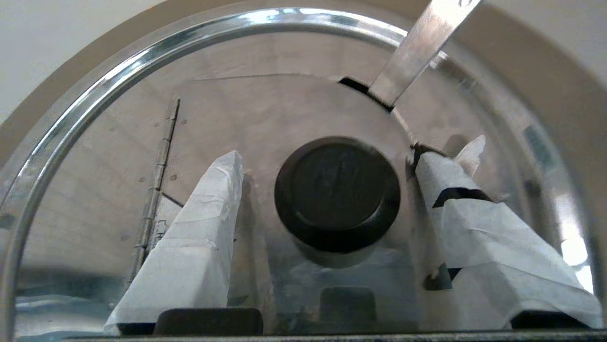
<question>If you measured from the camera, would the surface at column 415, row 233 or the surface at column 146, row 143 be closer?
A. the surface at column 415, row 233
B. the surface at column 146, row 143</question>
<answer>A</answer>
<question>How much distance separates the camera from the surface at column 83, row 243?
A. 2.8 inches
B. 5.1 inches
C. 9.5 inches</question>
<answer>B</answer>
<question>Depth reading at the surface at column 564, row 65?
A. 6.0 inches
B. 2.7 inches</question>
<answer>A</answer>
<question>What is the direct line distance between the surface at column 415, row 233 and the surface at column 254, row 49?
A. 5.1 inches
B. 9.9 inches</question>
<answer>A</answer>
